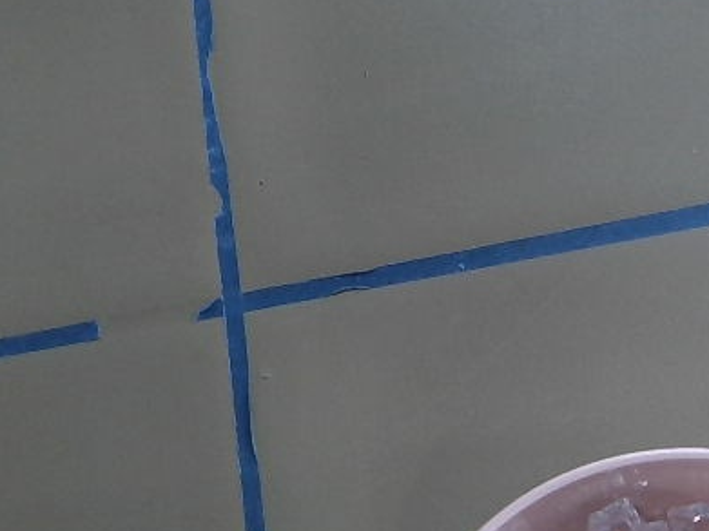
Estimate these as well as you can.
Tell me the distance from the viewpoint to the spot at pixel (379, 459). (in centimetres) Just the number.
38.5

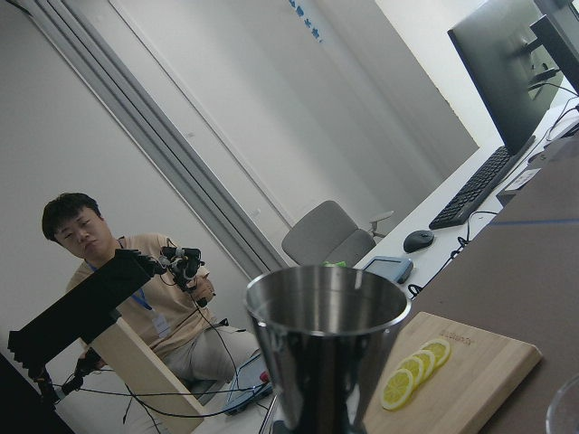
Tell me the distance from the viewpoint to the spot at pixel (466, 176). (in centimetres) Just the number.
150.9

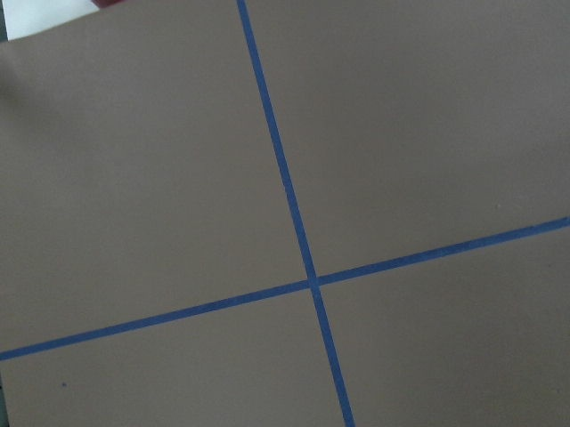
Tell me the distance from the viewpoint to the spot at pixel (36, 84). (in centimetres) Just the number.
52.2

